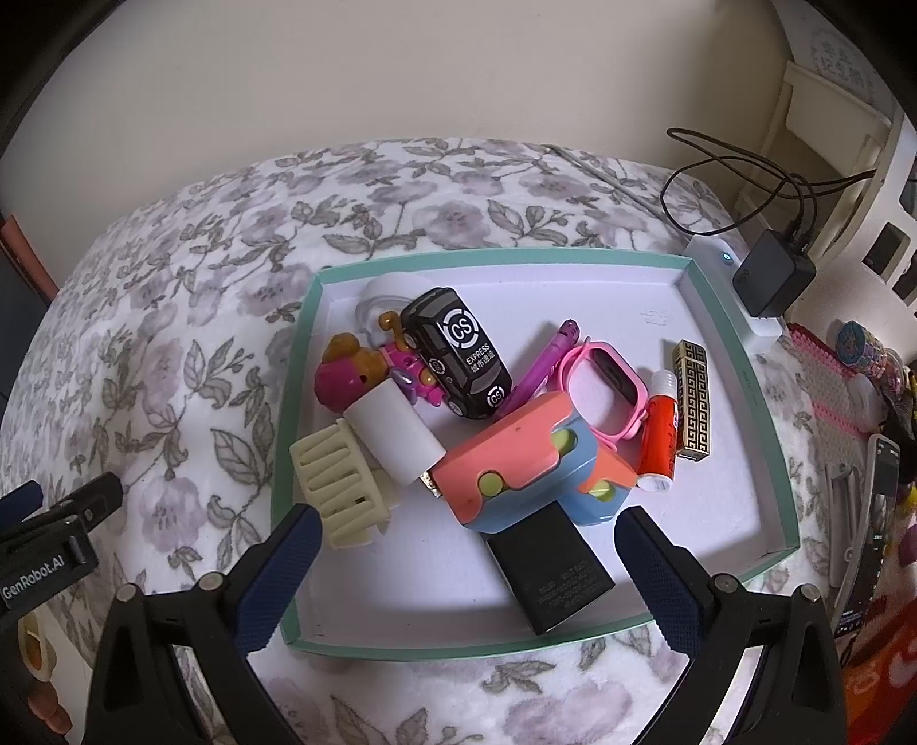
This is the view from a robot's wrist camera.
Is the gripper opening of 7.1 cm wide enough to fit around the black toy car seen at x=444, y=332?
A. Yes
B. No
Answer:
A
Is the white cylinder seen at x=383, y=420 narrow enough to fit between fingers with a 1 cm opening?
A. Yes
B. No
Answer:
B
how far and which way, in camera directions (left/right, up/down, forward/back), is the white cylinder seen at x=383, y=420 from the black toy car seen at x=444, y=332?
A. right 2.5 cm, then down 4.0 cm, then back 1.4 cm
B. left 2.5 cm, then up 4.0 cm, then back 1.4 cm
C. left 2.5 cm, then down 4.0 cm, then back 1.4 cm
D. right 2.5 cm, then up 4.0 cm, then back 1.4 cm
Answer:
C
